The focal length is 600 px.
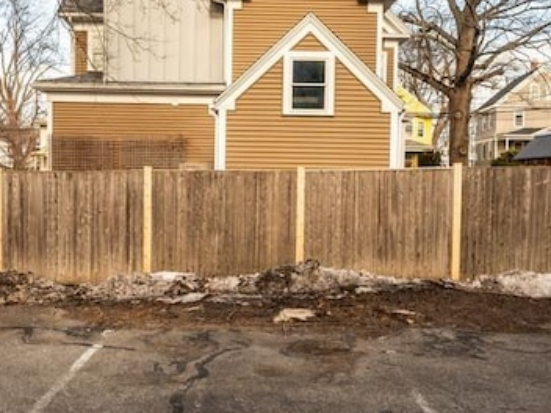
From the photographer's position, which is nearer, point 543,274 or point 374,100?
point 543,274

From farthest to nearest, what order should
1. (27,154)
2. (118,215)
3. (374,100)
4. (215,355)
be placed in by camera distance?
(27,154) → (374,100) → (118,215) → (215,355)

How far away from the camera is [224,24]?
55.2ft

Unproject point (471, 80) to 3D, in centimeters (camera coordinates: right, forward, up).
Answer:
(735, 2268, 473)

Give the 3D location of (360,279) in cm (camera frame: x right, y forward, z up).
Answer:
(135, 964, -116)

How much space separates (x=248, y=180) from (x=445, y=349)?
14.4 ft

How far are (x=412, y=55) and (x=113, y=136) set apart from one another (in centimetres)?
1668

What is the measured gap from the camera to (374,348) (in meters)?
6.44

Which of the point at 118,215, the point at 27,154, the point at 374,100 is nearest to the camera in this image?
the point at 118,215

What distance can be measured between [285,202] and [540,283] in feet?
13.6

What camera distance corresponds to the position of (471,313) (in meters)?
7.94

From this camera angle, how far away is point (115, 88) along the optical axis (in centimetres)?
1642

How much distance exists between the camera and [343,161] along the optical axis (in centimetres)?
1514

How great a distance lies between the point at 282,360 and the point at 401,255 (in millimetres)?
4540

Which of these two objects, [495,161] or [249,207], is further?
[495,161]

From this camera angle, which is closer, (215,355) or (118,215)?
(215,355)

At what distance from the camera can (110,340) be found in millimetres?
6598

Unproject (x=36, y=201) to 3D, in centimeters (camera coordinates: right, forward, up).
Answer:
(-381, 942, 9)

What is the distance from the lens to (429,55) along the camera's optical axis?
925 inches

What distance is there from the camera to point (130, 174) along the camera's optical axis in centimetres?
954

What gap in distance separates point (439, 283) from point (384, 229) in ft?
3.97

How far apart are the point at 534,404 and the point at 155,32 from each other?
625 inches

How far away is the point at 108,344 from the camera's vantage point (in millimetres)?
6408
